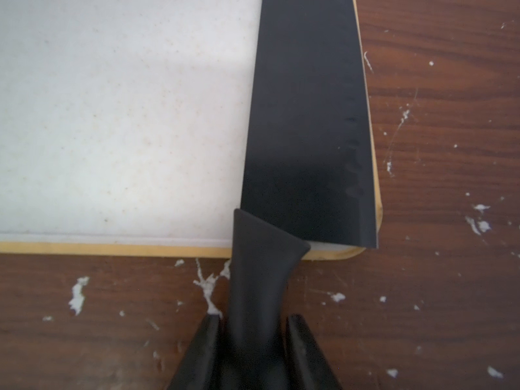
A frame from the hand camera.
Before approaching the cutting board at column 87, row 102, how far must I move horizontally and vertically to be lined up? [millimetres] left: 87 / up: 77
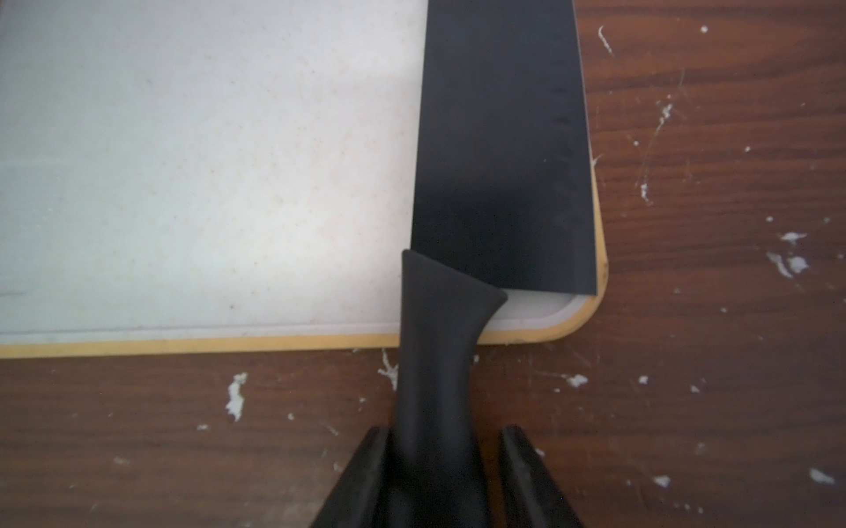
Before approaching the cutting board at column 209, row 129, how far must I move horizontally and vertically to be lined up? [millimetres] left: 97 / up: 80
